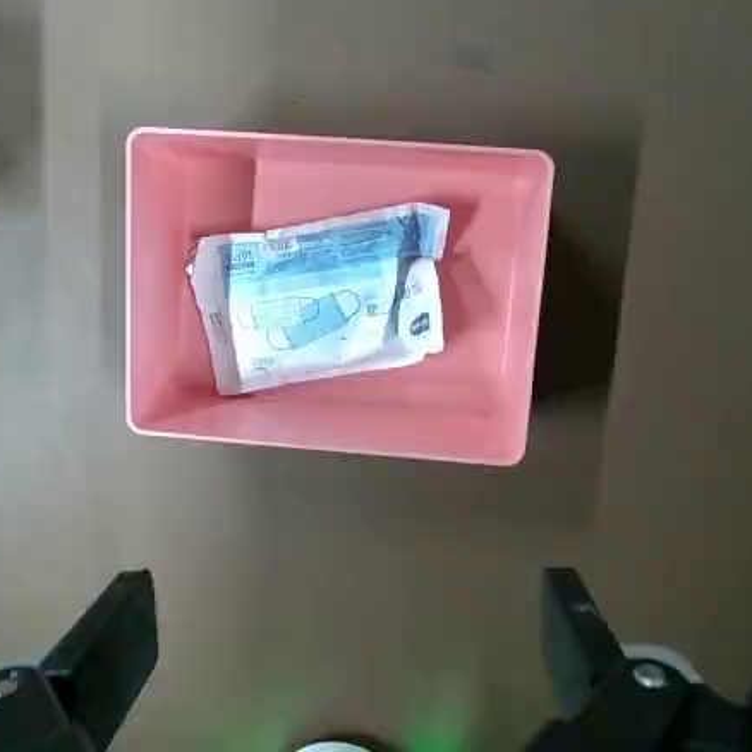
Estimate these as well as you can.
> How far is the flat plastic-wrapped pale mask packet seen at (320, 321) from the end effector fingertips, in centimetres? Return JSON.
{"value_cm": 44.2}
